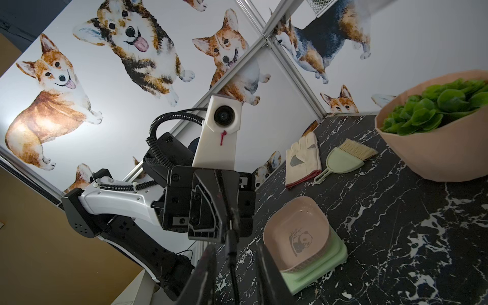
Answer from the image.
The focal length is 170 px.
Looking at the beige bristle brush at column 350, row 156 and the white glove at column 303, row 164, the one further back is the white glove.
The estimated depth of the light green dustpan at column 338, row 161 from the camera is 19 in.
